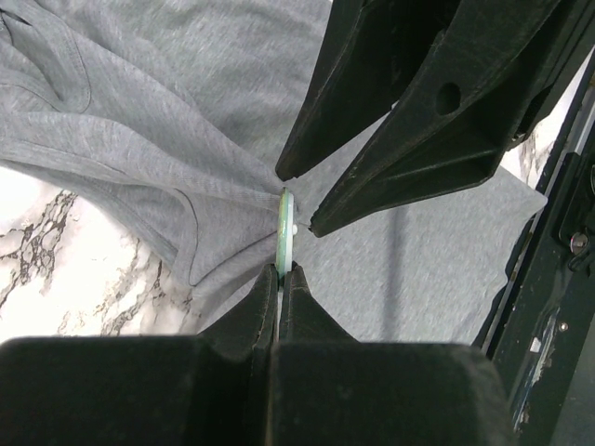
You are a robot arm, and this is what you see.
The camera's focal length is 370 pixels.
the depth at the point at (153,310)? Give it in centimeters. 26.5 cm, roughly.
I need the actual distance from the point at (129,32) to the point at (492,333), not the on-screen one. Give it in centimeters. They're about 43.1 cm apart.
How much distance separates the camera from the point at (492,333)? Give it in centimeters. Looks like 38.5 cm.
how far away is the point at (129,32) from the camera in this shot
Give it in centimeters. Close to 25.4 cm.
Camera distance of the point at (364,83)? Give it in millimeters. 148 mm, roughly.
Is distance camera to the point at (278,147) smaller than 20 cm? no
